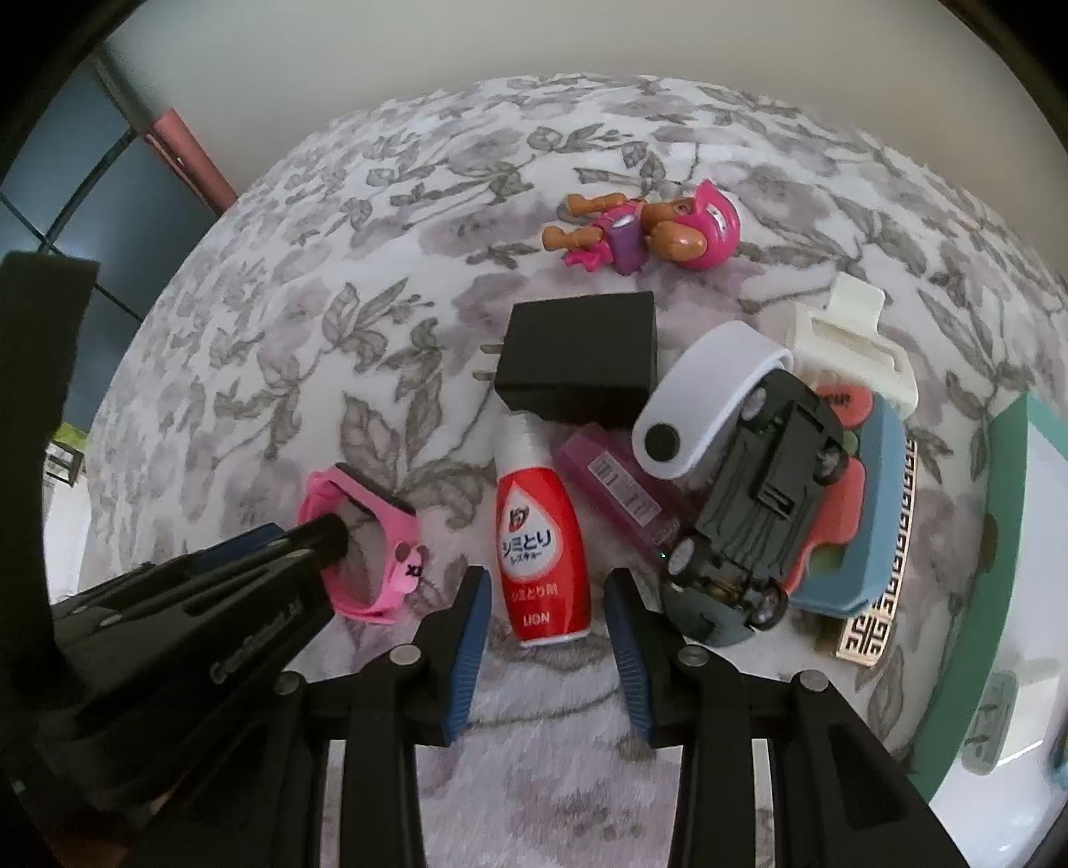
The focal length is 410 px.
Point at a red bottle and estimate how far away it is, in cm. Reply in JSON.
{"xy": [539, 541], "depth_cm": 11.7}
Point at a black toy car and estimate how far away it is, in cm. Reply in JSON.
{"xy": [721, 591], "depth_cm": 9.3}
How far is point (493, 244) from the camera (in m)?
0.192
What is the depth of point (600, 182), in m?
0.193
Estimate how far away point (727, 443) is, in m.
0.096
